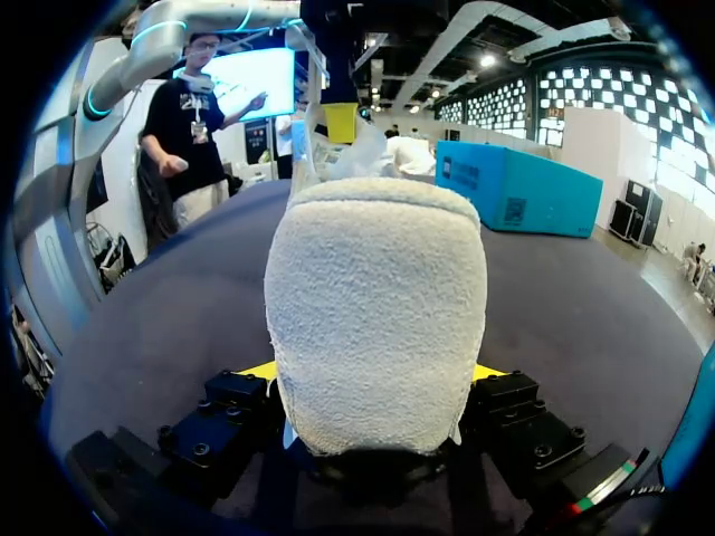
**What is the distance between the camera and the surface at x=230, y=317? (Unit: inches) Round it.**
7

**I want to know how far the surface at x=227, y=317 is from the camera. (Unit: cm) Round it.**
18

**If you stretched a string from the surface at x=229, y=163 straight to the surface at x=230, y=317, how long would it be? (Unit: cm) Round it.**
383

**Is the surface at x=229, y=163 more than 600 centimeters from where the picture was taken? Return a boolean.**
false

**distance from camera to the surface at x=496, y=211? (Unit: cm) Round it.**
34

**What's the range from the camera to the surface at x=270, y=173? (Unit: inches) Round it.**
136

